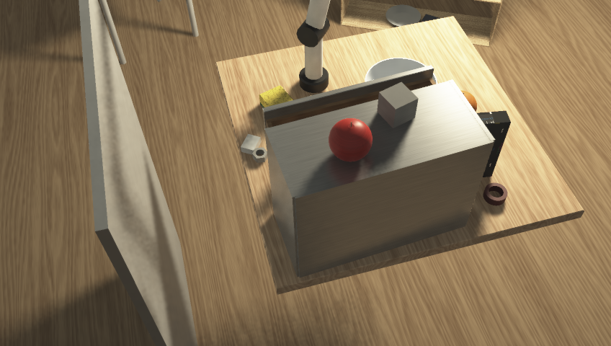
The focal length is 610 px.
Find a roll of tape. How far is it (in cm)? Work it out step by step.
Position in the image: (496, 189)
Edges: (484, 190), (506, 197)
Apparent size = sqrt((506 - 484)^2 + (197 - 190)^2) = 23 px
True size: about 4.9 cm
Depth = focal length * true size / apparent size = 610 * 4.9 / 23 = 130.0 cm
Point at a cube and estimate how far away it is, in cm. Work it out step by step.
Position in the image: (397, 104)
Edges: (379, 113), (415, 95)
Apparent size = sqrt((415 - 379)^2 + (113 - 95)^2) = 40 px
True size: about 7.3 cm
Depth = focal length * true size / apparent size = 610 * 7.3 / 40 = 111.3 cm
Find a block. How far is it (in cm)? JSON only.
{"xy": [250, 143], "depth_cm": 146.9}
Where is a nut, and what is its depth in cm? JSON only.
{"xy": [258, 152], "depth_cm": 146.5}
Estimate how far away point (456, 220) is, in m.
1.299
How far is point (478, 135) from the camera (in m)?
1.125
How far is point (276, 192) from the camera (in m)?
1.227
